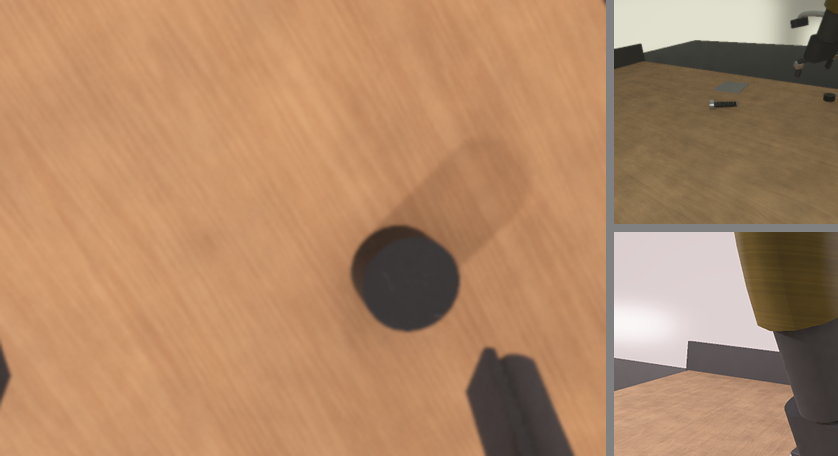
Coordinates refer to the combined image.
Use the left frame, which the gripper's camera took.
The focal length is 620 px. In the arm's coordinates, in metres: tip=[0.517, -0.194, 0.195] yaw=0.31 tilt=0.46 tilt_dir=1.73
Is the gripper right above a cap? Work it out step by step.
Cap: at (405, 278)
Spot straight below the gripper: (222, 236)
Offset right in the picture ≈ 0.061 m
Offset up in the picture ≈ -0.009 m
Picture right, in the arm's axes = (cos(yaw), sin(yaw)) = (cos(0.31), sin(0.31)) = (0.952, 0.305)
Picture up, in the arm's axes = (-sin(yaw), cos(yaw)) = (-0.305, 0.952)
Move = offset right × picture right + offset up × picture up = 0.061 × (0.952, 0.305) + (-0.009) × (-0.305, 0.952) = (0.061, 0.010) m
Target = tip + move = (0.517, -0.194) + (0.061, 0.010) = (0.578, -0.184) m
Length of the move = √(0.061² + 0.010²) = 0.062 m
Lined up (within 0.02 m)? 0.062 ≥ 0.02, so no
